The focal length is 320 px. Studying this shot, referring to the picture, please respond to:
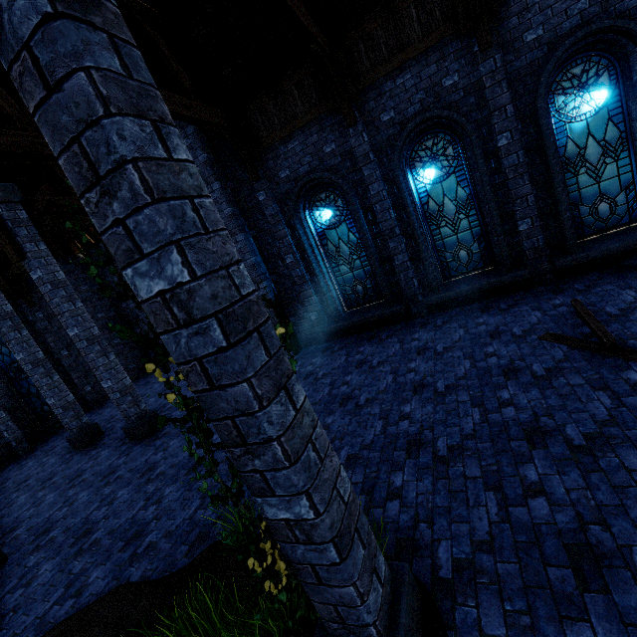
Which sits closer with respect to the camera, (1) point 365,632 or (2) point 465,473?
(1) point 365,632

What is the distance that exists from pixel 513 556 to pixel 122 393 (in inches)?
367

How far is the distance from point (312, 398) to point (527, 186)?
679cm

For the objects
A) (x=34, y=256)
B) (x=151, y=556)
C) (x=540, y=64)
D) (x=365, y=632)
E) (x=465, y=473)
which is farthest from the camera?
(x=34, y=256)

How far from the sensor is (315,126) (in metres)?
8.16

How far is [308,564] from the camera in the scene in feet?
6.99

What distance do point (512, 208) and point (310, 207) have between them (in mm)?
5195

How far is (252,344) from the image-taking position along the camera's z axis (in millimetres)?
1793

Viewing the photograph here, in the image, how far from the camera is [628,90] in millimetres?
6359

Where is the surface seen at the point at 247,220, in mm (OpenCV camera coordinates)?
(-2175, -2996, 9734)

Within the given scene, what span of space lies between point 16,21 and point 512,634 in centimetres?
467

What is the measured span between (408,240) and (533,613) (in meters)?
7.45

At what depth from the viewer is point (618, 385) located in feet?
13.5

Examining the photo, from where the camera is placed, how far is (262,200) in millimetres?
9273

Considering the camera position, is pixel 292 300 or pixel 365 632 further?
pixel 292 300

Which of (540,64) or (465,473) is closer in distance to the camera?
(465,473)

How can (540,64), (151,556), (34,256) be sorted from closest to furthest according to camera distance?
(151,556), (540,64), (34,256)

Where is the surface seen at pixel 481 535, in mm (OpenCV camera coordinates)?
(1589, 2123, 3109)

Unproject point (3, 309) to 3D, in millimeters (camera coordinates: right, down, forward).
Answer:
(-9373, -281, 9477)

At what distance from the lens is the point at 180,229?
157cm

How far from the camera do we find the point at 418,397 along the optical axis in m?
5.61

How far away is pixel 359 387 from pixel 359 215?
449 cm

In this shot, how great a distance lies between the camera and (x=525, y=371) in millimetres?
5102
